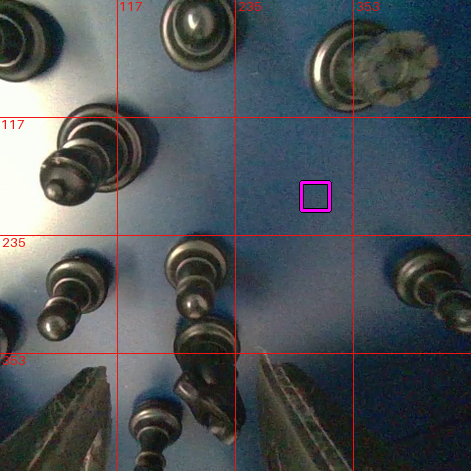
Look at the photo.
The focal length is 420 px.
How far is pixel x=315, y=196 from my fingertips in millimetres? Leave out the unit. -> 53
